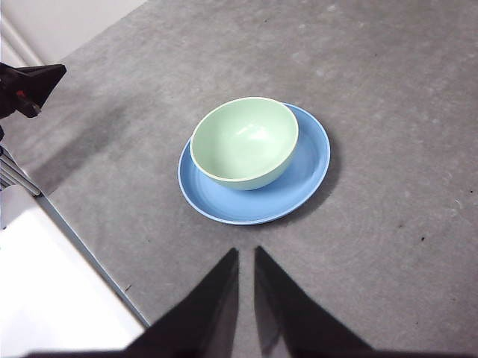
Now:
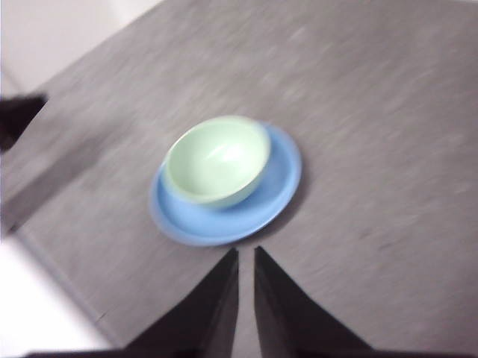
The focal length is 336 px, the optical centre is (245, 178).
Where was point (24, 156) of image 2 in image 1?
[49, 126]
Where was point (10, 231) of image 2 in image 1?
[34, 199]
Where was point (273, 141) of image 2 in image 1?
[303, 122]
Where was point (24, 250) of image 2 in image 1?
[49, 221]
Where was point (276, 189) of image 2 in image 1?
[306, 173]
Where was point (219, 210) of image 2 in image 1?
[245, 191]
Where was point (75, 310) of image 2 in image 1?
[99, 282]
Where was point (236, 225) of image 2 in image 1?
[263, 207]
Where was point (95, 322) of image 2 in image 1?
[119, 295]
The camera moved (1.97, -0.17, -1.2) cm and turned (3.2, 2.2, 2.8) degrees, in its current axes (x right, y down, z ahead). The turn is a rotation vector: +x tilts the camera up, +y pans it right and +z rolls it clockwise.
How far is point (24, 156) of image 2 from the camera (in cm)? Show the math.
Same point in image 1: (49, 126)
Lens distortion: small
Without the rotation = (49, 126) rotated by (-3.2, -2.2, -2.8) degrees = (31, 154)
Parallax in x = 31 − 24 = 7 px, too small to triangulate
Depth by eye ≈ 60.9 cm
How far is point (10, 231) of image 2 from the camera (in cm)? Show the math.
Same point in image 1: (34, 199)
Lens distortion: small
Without the rotation = (34, 199) rotated by (-3.2, -2.2, -2.8) degrees = (16, 230)
Parallax in x = 16 − 10 = 6 px, too small to triangulate
Depth by eye ≈ 50.2 cm
